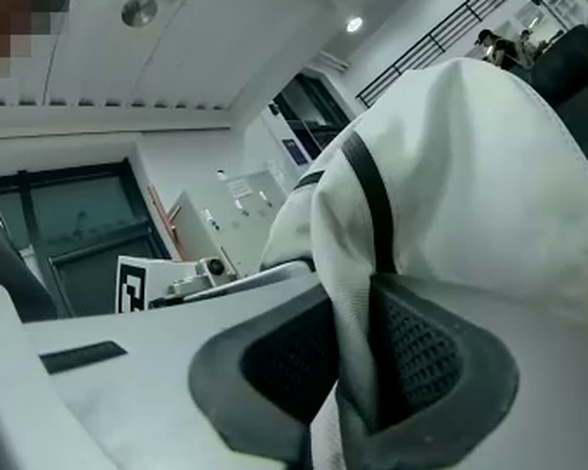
Which one is farther, camera-wise: point <167, 181> or point <240, 119>? Reply in plain English. Probably point <240, 119>.
Which one is farther, camera-wise: point <147, 70> or point <268, 47>? Reply in plain English. Probably point <268, 47>.
Tell me the distance from the camera to point <174, 221>. [metres] Reply in plain English. I'd say 2.1 m.
What distance is point <129, 148> from the camera at (metres)? Reply in plain English. Around 2.3 m.
I'd like the distance from the camera to point <273, 32>. [metres] Reply in plain English. 2.1 m, roughly.
